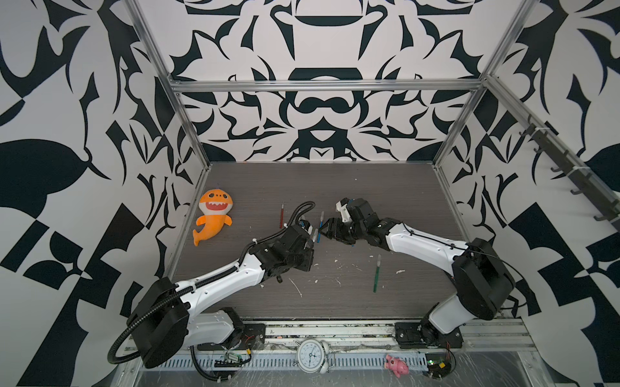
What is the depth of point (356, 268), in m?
0.899
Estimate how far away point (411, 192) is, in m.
1.124
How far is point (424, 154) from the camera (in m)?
1.233
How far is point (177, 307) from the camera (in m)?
0.445
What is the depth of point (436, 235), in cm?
55.3
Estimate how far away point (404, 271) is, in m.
0.885
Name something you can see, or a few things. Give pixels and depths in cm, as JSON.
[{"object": "red knife", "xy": [281, 217], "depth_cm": 102.4}, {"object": "orange shark plush toy", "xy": [215, 204], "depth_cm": 97.1}, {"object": "green knife", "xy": [377, 268], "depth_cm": 88.8}]
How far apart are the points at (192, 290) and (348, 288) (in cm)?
55.9
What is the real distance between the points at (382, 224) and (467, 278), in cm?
24.4
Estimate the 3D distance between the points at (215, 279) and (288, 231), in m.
0.215
